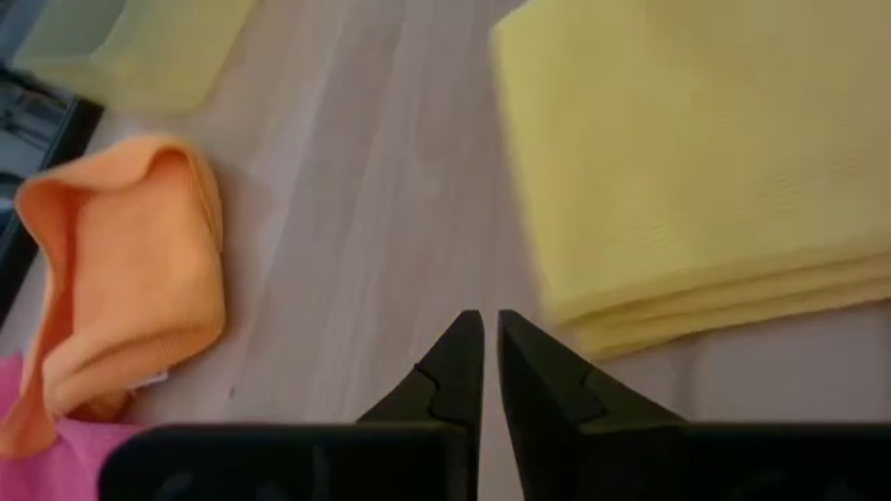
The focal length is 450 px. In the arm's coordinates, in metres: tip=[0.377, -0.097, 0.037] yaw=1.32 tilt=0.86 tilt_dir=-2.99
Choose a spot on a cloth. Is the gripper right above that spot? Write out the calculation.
Cloth: pixel (57, 475)
Going straight down, the gripper lands at: (541, 365)
Offset right in the picture ≈ -0.262 m
Offset up in the picture ≈ -0.036 m
Picture right, in the arm's axes = (cos(yaw), sin(yaw)) = (cos(1.32), sin(1.32)) = (0.248, 0.969)
Picture up, in the arm's axes = (-sin(yaw), cos(yaw)) = (-0.969, 0.248)
Move = offset right × picture right + offset up × picture up = -0.262 × (0.248, 0.969) + (-0.036) × (-0.969, 0.248) = (-0.030, -0.263) m
Target = tip + move = (0.377, -0.097) + (-0.030, -0.263) = (0.347, -0.360) m
Distance to move = √((-0.030)² + (-0.263)²) = 0.265 m
Lined up (within 0.02 m)? 0.265 ≥ 0.02, so no
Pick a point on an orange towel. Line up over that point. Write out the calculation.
Orange towel: pixel (121, 216)
Going straight down, the gripper lands at: (541, 365)
Offset right in the picture ≈ -0.227 m
Offset up in the picture ≈ 0.098 m
Picture right, in the arm's axes = (cos(yaw), sin(yaw)) = (cos(1.32), sin(1.32)) = (0.248, 0.969)
Picture up, in the arm's axes = (-sin(yaw), cos(yaw)) = (-0.969, 0.248)
Move = offset right × picture right + offset up × picture up = -0.227 × (0.248, 0.969) + 0.098 × (-0.969, 0.248) = (-0.151, -0.196) m
Target = tip + move = (0.377, -0.097) + (-0.151, -0.196) = (0.226, -0.293) m
Distance to move = √((-0.151)² + (-0.196)²) = 0.247 m
Already lined up (within 0.02 m)? 0.247 ≥ 0.02, so no
